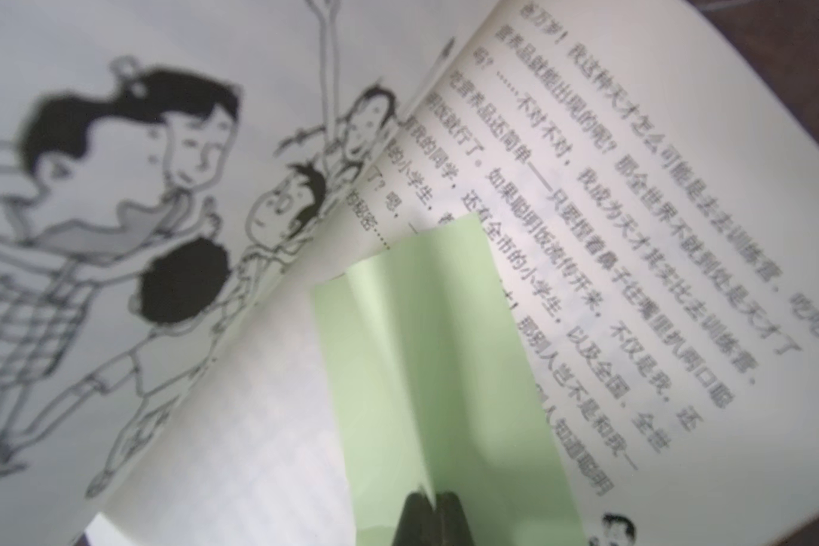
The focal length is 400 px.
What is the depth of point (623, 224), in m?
0.090
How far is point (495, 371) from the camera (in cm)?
9.5
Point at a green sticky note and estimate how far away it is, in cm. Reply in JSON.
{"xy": [441, 422], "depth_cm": 9.6}
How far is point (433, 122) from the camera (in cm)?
10.2
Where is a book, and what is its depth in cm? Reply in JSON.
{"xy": [329, 93], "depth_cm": 6.3}
